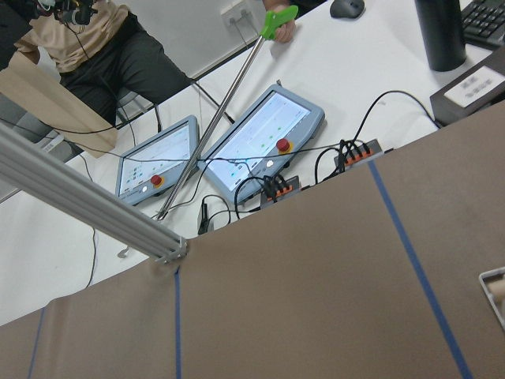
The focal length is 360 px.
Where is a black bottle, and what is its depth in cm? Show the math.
Location: (439, 16)
Endpoints: (423, 36), (462, 31)
Size in pixels = sqrt((462 - 423)**2 + (36 - 31)**2) = 39 px
True size ~ 7.1 cm
Depth = focal length * true size / size in pixels = 360 * 7.1 / 39 = 65.5 cm
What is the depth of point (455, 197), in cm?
51.1
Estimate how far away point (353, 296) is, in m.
0.51
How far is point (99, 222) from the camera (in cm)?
55.6
